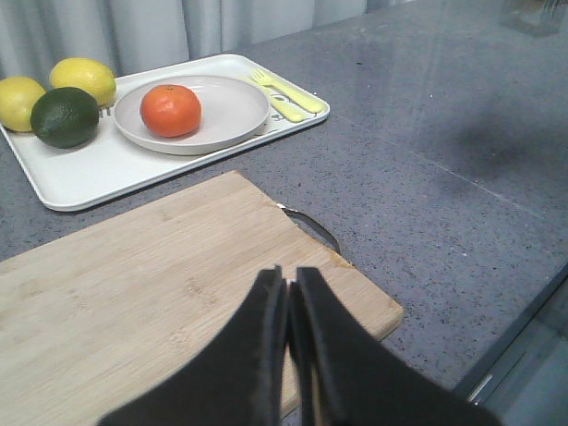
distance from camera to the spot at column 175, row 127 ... 0.537 metres
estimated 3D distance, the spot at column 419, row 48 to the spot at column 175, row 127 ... 0.537 metres
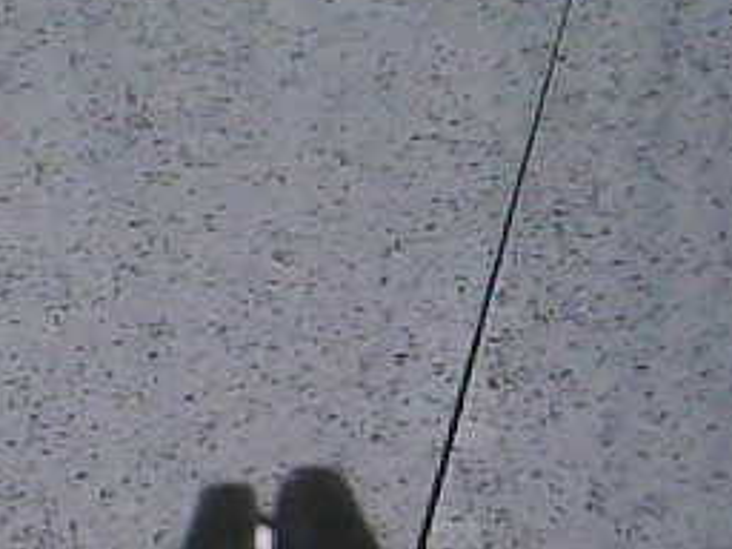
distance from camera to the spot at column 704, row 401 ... 0.354 metres
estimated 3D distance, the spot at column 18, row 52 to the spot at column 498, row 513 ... 0.213 metres
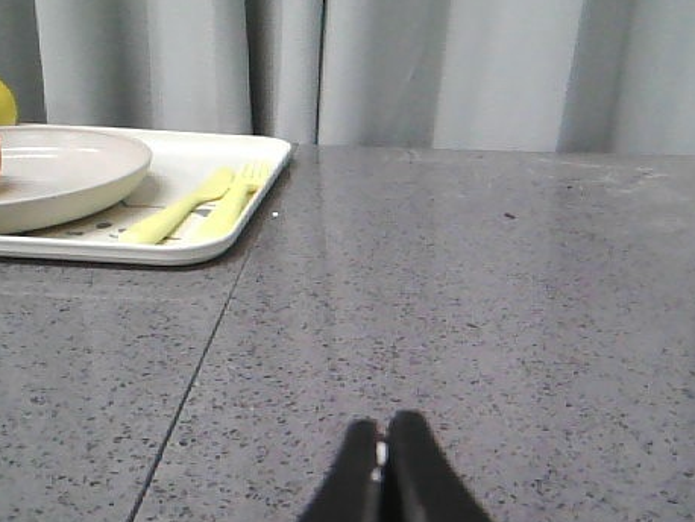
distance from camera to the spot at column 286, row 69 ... 0.697 metres
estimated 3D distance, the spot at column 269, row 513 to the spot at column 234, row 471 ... 0.026 metres
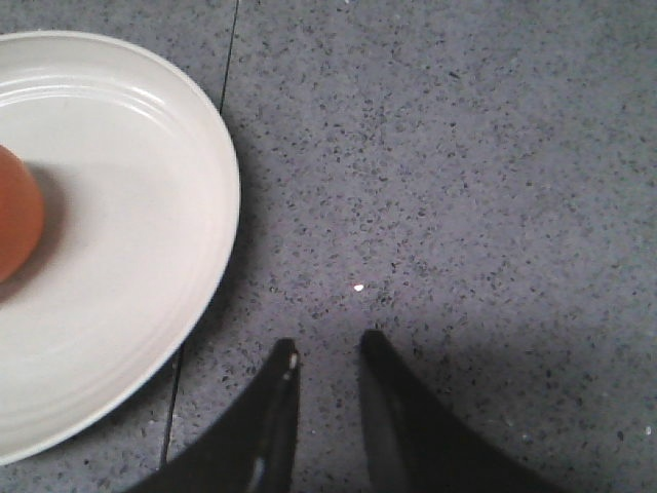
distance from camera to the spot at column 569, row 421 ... 0.202 metres
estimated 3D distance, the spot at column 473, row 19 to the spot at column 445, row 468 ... 0.291 metres
